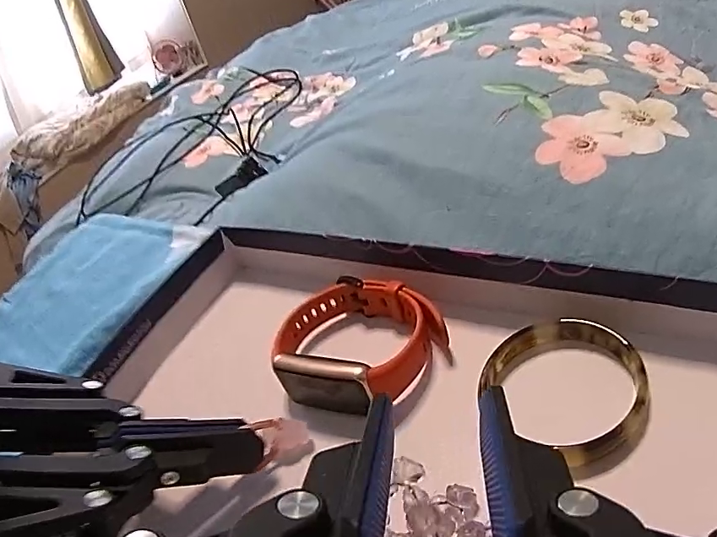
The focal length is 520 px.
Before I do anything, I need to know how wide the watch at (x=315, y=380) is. About 68 millimetres, judging by the image.
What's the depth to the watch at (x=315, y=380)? 188 millimetres or so.
